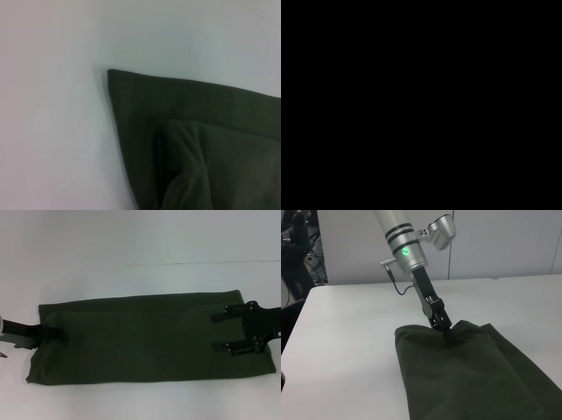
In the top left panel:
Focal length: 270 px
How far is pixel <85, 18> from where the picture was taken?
22 cm
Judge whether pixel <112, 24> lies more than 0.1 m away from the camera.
Yes
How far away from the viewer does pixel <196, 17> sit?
31 cm
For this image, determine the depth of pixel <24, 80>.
18 cm
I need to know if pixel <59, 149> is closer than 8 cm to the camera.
No
